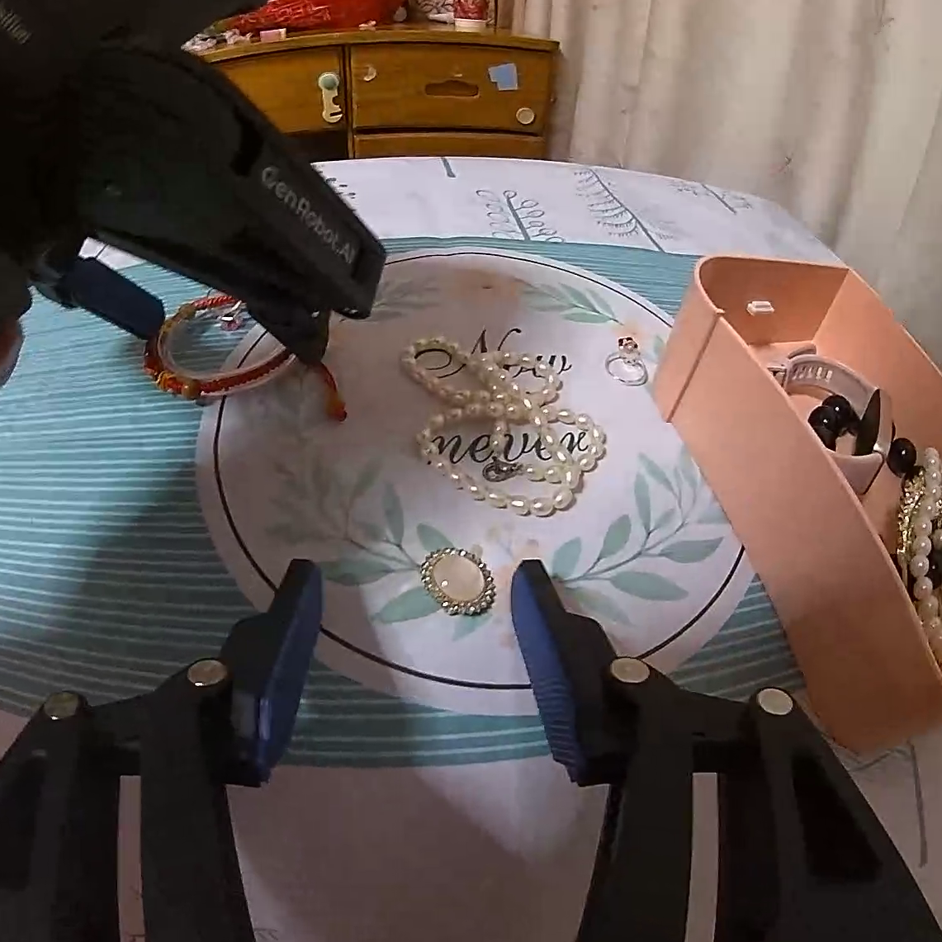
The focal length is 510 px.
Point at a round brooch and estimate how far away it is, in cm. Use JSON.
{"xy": [459, 582], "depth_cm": 12.9}
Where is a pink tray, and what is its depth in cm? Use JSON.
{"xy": [715, 349], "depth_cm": 13.1}
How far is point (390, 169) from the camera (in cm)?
30.7
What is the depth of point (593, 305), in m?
0.21
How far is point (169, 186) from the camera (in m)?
0.07
